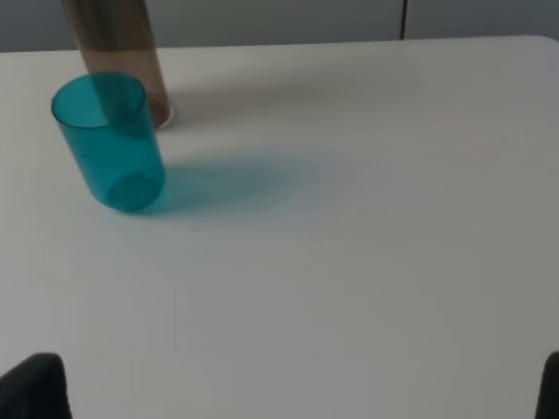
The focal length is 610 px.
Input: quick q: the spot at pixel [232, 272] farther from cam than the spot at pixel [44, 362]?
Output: Yes
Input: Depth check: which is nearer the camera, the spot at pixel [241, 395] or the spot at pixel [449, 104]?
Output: The spot at pixel [241, 395]
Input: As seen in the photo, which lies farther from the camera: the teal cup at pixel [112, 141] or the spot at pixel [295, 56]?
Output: The spot at pixel [295, 56]
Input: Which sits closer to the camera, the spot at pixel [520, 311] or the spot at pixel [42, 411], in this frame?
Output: The spot at pixel [42, 411]
